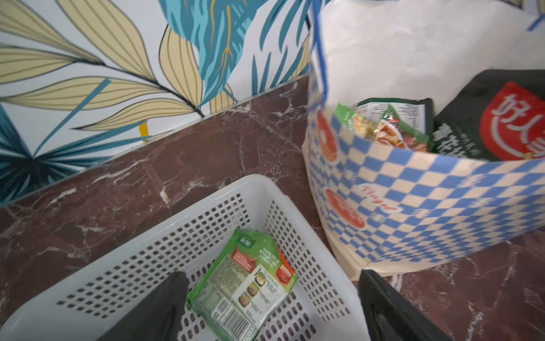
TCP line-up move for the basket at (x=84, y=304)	24.3 cm left, then 16.9 cm down
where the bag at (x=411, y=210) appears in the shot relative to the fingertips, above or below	above
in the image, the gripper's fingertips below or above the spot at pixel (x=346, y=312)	above
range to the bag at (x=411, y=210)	14.6 cm
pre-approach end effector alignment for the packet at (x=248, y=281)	3.8 cm left, then 20.2 cm down
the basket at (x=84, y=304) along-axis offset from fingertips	8.4 cm
